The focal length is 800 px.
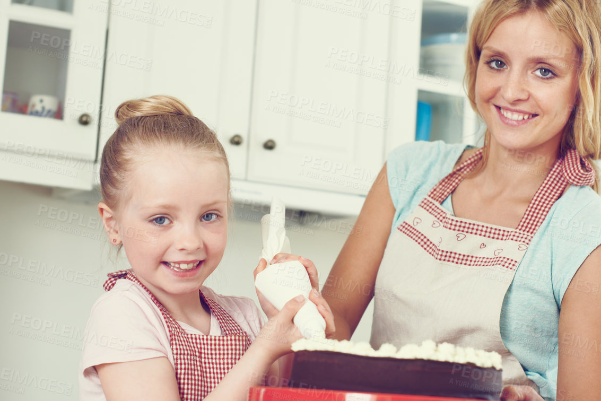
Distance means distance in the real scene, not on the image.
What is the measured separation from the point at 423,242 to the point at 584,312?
0.88 ft

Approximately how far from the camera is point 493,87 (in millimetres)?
1215

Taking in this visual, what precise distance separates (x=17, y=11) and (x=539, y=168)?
3.86 feet

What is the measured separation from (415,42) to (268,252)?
1.31m

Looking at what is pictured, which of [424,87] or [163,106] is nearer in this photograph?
[163,106]

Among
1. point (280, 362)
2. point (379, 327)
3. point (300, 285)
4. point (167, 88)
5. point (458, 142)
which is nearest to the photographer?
point (300, 285)

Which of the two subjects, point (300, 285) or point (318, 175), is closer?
point (300, 285)

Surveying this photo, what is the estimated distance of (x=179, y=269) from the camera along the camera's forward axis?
933mm

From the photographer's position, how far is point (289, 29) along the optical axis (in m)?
1.98

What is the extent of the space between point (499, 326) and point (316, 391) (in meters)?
0.53

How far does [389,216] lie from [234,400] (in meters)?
0.58

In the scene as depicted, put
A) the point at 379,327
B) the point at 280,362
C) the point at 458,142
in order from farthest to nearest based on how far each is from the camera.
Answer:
the point at 458,142, the point at 379,327, the point at 280,362

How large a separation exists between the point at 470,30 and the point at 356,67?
741 mm

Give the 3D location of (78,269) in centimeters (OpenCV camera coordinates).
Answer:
(-57, 18, 204)

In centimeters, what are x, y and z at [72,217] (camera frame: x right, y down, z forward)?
(-59, 4, 206)

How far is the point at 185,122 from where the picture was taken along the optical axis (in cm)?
102

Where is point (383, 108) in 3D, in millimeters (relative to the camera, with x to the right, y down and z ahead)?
(214, -236, 2063)

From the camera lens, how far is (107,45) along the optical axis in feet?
5.96

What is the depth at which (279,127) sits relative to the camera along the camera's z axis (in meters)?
1.94

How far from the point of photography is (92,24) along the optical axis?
180cm

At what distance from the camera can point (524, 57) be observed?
119 centimetres

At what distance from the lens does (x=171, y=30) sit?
1.86 meters

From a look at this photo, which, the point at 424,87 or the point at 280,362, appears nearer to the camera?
the point at 280,362
